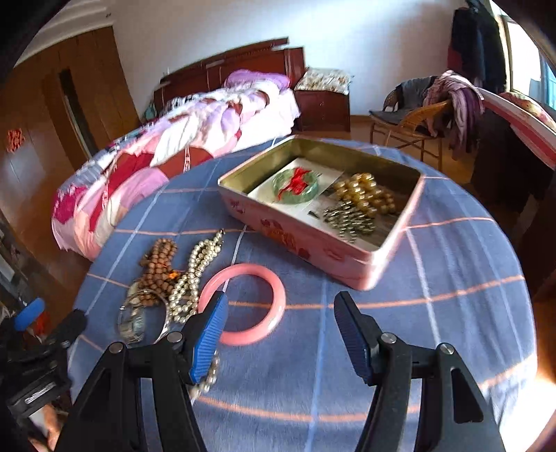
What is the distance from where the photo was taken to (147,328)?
0.553 feet

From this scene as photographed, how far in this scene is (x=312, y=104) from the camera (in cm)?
170.9

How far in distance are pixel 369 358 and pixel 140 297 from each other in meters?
0.214

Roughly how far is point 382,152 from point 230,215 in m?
0.256

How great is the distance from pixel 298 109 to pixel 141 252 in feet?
6.629

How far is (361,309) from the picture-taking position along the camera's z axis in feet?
0.506

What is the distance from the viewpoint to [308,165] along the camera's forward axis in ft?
1.010

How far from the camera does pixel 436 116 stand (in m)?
0.706

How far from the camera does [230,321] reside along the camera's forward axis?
0.167 metres

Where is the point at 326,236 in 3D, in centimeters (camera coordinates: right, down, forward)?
(3.4, -0.2, 15.4)

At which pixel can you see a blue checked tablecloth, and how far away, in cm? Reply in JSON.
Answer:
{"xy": [434, 278], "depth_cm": 15.4}

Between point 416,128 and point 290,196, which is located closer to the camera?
point 290,196

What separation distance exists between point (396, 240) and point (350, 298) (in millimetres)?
87

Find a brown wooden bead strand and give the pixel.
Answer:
(158, 266)

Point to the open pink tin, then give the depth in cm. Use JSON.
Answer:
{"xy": [313, 240], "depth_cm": 16.9}

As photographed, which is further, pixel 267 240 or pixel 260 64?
pixel 260 64

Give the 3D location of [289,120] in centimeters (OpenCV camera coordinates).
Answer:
(8.0, -99.6, 159.3)

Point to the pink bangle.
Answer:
(248,303)

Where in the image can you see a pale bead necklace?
(195, 275)

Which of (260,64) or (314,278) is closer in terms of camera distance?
(314,278)

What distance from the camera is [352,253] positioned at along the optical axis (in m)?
0.145

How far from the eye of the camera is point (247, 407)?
4.51 inches
